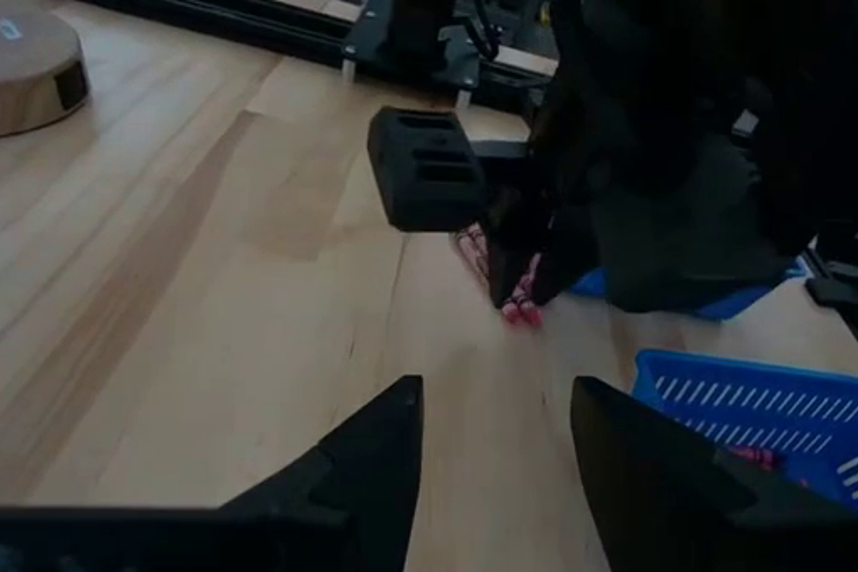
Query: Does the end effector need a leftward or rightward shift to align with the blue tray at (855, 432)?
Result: right
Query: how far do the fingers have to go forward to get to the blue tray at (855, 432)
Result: 0.14 m
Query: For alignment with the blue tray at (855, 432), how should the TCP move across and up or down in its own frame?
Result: 0.20 m to the right, 0.10 m down
